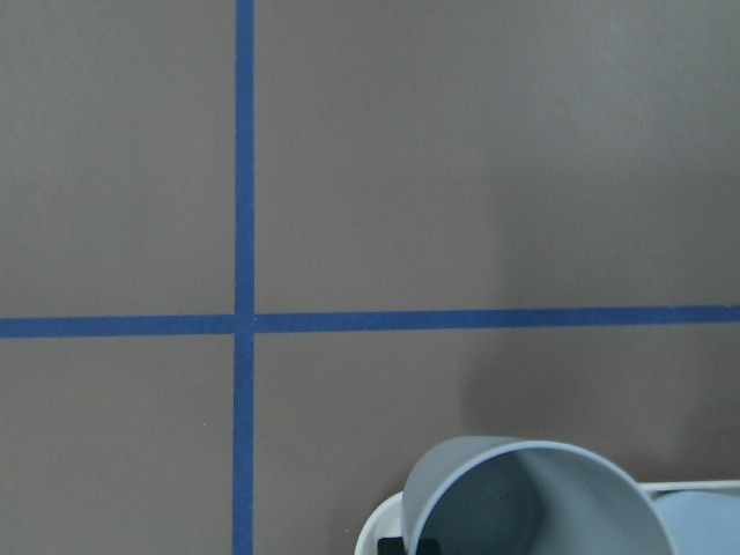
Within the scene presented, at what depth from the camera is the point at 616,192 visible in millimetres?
306

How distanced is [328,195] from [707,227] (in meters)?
0.217

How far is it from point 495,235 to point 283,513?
18.2 centimetres

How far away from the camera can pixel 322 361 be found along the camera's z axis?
0.912 ft

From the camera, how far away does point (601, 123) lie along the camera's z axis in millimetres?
312

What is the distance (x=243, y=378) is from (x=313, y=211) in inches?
3.74

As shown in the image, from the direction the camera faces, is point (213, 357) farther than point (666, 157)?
No

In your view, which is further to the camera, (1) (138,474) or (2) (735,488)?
(2) (735,488)

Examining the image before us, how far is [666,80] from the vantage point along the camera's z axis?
32.0 centimetres

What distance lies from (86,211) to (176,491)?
15.0cm

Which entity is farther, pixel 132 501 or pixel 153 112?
pixel 153 112

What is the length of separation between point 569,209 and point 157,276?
0.226m

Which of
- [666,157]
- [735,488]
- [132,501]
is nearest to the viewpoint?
[132,501]

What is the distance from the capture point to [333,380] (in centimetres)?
27.7

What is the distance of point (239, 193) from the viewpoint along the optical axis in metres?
0.287

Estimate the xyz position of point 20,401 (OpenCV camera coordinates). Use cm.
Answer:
(-17.2, 5.9, 26.2)

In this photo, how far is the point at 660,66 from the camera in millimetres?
321

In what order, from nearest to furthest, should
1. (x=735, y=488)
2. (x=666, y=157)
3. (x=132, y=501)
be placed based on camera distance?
1. (x=132, y=501)
2. (x=735, y=488)
3. (x=666, y=157)

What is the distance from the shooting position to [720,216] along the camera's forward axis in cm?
31.0

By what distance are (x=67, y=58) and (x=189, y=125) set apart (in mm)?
75

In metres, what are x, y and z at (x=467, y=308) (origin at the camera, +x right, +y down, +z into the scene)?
(0.052, 0.015, 0.289)

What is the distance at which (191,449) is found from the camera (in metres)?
0.266

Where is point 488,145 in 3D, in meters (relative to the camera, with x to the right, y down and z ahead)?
(0.066, -0.077, 0.304)
